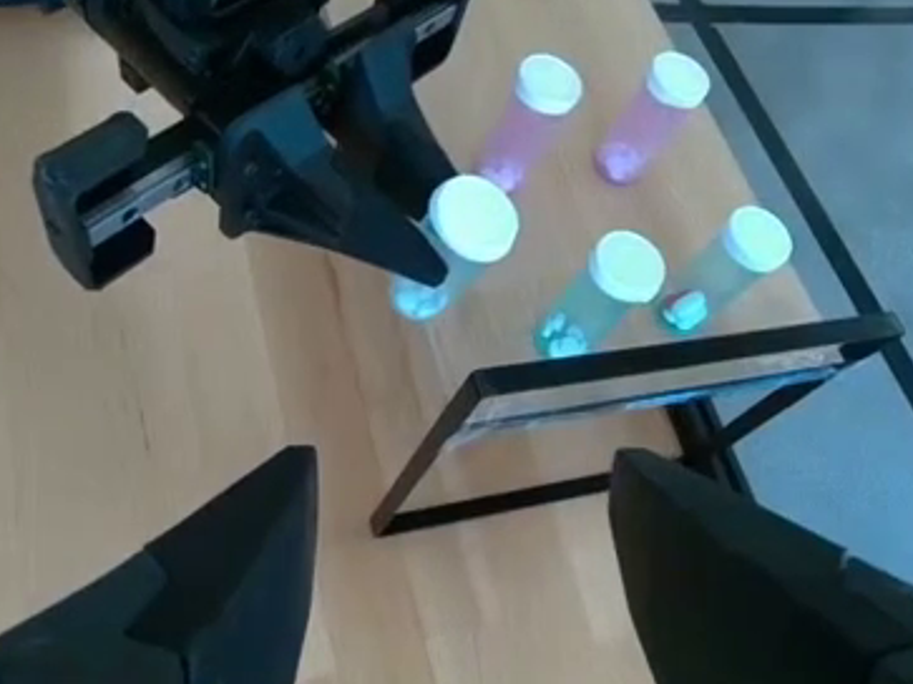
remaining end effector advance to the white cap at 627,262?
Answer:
Approx. 0.189 m.
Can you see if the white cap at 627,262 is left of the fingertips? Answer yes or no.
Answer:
no
